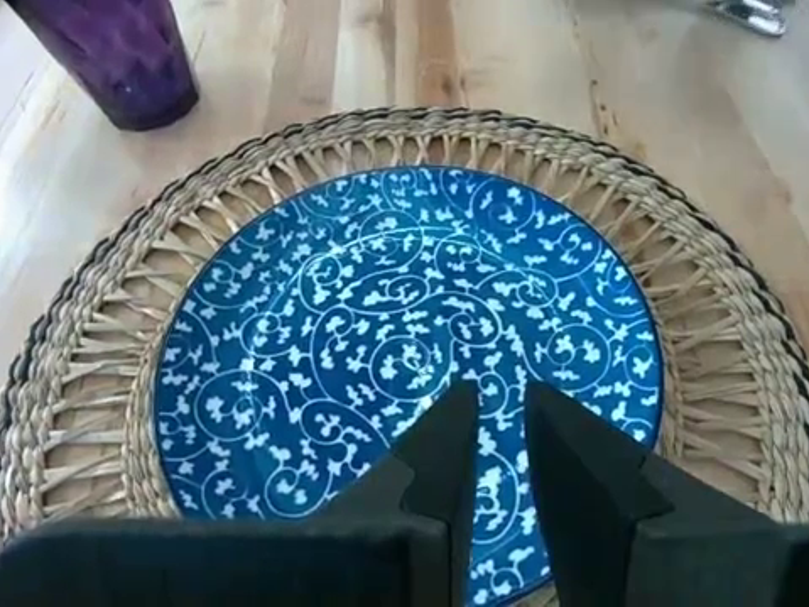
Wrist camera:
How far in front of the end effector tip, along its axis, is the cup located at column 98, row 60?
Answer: 26.2 cm.
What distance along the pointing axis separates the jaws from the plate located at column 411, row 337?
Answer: 13.7 cm.
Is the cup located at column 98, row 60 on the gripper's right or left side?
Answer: Left.
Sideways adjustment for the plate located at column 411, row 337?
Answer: 2.8 cm left.
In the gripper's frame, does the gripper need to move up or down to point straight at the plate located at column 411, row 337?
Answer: Down.
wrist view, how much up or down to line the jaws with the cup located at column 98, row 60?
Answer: 8.4 cm up.
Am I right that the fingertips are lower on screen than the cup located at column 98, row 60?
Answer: Yes.
